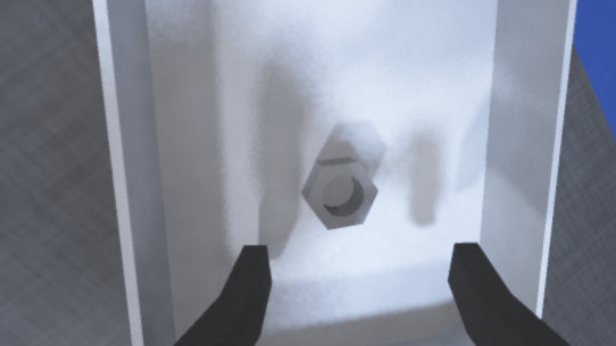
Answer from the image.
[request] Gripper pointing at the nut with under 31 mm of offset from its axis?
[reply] yes
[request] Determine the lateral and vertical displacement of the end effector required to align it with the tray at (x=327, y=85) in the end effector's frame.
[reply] 13 mm left / 61 mm up
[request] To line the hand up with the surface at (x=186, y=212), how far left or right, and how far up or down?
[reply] 67 mm left / 19 mm up
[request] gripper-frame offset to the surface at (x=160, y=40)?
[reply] 71 mm left / 80 mm up / 26 mm forward
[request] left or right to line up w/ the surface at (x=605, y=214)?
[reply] right
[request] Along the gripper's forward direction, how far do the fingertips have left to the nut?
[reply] 17 mm
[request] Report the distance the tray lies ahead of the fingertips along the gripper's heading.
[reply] 36 mm
